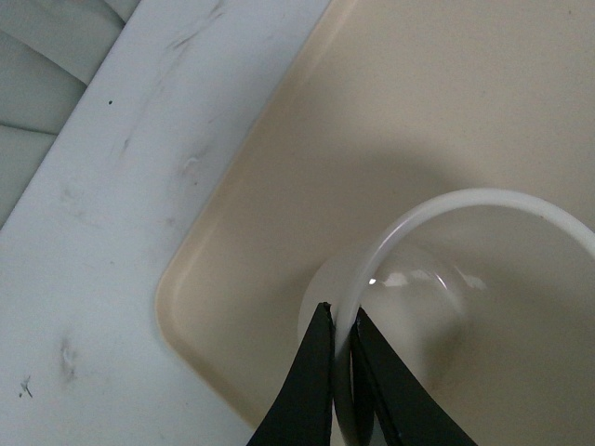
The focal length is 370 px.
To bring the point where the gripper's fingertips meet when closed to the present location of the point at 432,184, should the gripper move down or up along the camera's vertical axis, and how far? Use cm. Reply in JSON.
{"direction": "up", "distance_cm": 4.5}

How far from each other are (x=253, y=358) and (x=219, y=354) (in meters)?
0.022

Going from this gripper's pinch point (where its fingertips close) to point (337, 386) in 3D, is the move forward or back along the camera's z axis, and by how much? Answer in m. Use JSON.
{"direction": "back", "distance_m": 0.017}

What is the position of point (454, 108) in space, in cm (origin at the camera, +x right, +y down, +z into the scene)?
(8.4, -6.5, 19.9)

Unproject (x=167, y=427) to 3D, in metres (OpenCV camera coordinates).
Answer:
(-0.081, 0.125, 0.231)

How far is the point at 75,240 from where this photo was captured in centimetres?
27.4

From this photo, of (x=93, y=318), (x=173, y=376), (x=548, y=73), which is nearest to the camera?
(x=548, y=73)

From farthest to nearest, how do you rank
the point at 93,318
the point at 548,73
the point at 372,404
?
the point at 93,318, the point at 548,73, the point at 372,404

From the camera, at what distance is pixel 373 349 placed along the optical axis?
0.260 feet

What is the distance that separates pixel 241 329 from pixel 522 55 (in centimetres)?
21.5

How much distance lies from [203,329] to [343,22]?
207 millimetres

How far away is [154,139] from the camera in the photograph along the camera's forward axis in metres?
0.262

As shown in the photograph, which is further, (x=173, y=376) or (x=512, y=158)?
(x=173, y=376)

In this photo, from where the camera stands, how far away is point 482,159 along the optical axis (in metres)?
0.191

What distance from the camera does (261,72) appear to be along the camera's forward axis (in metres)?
0.241

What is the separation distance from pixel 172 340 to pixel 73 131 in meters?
0.184

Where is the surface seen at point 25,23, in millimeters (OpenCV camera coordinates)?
(-164, -124, 223)

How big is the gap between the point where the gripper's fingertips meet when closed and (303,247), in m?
0.115

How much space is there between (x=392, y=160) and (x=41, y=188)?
27.1 centimetres

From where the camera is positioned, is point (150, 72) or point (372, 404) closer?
point (372, 404)

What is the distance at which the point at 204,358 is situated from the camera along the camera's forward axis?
22.6 cm

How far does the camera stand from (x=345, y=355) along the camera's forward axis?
0.085 meters

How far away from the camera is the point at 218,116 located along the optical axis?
0.247 metres

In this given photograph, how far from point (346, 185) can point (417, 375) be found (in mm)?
106

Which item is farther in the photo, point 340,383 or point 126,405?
point 126,405

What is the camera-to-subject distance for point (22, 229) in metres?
0.294

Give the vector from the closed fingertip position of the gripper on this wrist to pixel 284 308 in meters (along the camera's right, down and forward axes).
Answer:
(-0.017, 0.025, 0.113)
